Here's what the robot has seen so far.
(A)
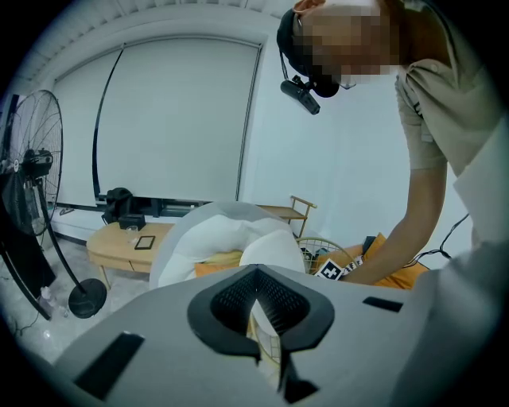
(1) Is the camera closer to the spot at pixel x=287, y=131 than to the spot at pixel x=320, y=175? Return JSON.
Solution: {"answer": true}
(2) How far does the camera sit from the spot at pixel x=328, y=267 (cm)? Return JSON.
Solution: {"answer_cm": 30.9}
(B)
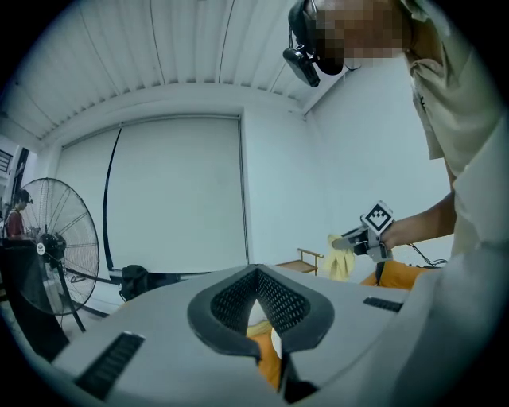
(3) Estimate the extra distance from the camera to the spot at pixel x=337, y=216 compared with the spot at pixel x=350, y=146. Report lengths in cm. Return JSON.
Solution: {"answer_cm": 24.5}
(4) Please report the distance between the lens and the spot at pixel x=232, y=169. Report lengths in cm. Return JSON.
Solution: {"answer_cm": 138.1}
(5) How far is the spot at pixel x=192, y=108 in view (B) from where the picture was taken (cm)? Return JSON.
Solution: {"answer_cm": 119.0}
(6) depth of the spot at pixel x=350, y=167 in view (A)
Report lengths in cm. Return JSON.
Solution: {"answer_cm": 112.3}
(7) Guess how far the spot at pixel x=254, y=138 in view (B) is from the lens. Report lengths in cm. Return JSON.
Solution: {"answer_cm": 132.5}
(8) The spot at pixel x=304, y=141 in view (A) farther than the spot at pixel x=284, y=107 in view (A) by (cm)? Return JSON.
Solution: {"answer_cm": 15.7}
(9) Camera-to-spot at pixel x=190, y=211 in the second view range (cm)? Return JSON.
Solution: {"answer_cm": 120.7}
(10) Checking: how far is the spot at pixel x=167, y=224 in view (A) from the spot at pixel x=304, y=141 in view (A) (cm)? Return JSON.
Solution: {"answer_cm": 157.1}
